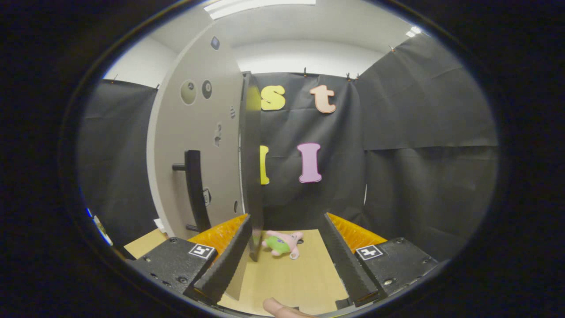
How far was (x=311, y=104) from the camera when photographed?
1.014 metres

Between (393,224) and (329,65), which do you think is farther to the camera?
(329,65)

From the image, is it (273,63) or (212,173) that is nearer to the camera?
(212,173)

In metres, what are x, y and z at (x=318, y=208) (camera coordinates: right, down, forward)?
(0.249, 0.398, 1.088)

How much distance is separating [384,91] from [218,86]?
92.5 cm

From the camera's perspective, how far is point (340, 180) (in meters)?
1.064

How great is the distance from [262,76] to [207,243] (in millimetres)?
1278

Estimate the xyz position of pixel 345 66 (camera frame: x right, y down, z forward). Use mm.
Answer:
(565, -1094, 1002)

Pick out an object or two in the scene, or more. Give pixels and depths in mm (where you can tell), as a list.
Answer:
- cabinet door (198, 146): 228 mm
- tabletop (291, 278)
- plush toy (282, 244): 634 mm

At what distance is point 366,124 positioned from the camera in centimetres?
94.6

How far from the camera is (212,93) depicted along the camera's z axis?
253 mm

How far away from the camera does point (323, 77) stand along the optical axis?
0.999 meters

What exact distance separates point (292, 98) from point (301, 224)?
45.83 inches

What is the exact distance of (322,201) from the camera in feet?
3.548

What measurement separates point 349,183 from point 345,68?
1.232m

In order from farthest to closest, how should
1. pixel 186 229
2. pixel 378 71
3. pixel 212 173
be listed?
pixel 378 71
pixel 212 173
pixel 186 229

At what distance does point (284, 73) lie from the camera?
98.9 centimetres

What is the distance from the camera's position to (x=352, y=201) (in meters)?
1.077
